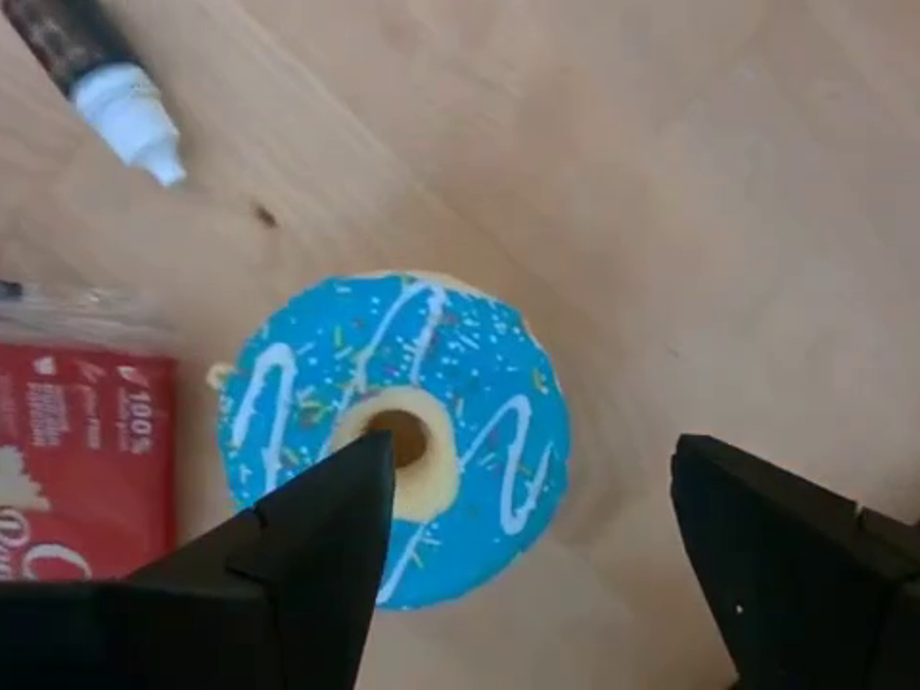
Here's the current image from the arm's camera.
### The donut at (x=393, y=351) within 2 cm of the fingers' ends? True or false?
False.

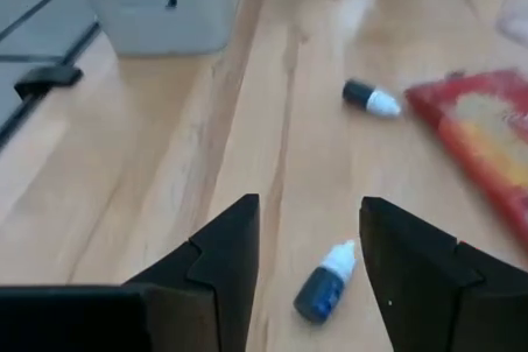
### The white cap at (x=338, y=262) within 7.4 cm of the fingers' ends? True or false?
False.

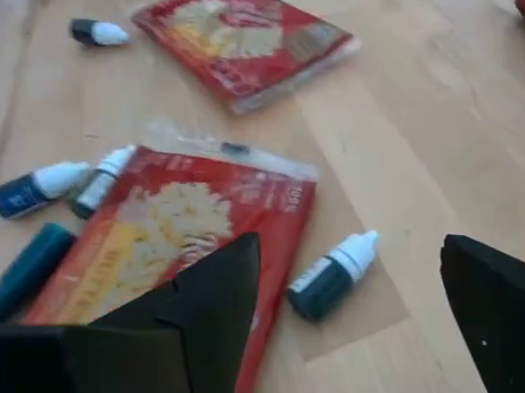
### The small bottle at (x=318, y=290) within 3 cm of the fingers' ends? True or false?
False.

